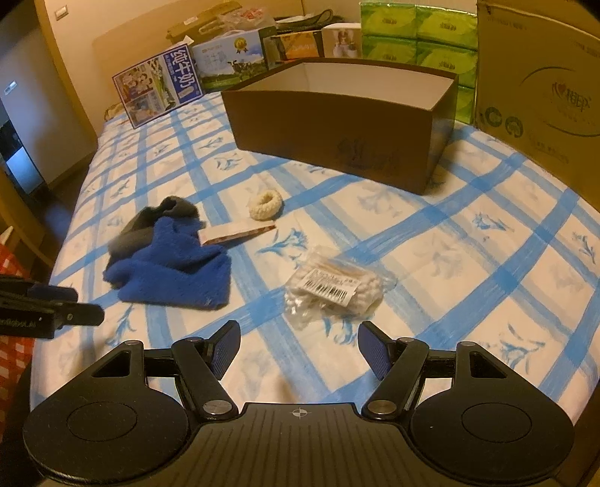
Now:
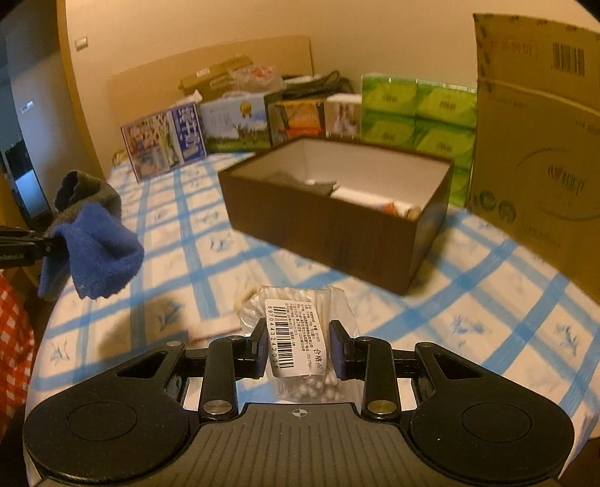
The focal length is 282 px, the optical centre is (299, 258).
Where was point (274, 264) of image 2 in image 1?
[286, 173]
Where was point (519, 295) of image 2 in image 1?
[535, 201]
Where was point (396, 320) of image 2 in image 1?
[418, 215]
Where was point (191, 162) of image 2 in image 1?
[187, 102]
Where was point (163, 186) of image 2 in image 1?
[161, 126]
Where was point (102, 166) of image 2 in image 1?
[94, 126]
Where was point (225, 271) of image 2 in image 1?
[235, 185]
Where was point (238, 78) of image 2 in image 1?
[229, 21]
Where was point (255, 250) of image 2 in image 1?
[265, 163]
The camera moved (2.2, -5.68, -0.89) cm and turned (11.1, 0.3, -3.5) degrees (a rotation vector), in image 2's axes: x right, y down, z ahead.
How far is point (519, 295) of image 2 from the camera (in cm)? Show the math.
Match in image 1: (535, 201)
Lens distortion: too large to triangulate
Depth by eye: about 30.9 cm
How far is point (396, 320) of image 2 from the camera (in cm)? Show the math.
Match in image 1: (418, 215)
Lens distortion: too large to triangulate
Depth by eye: about 32.0 cm
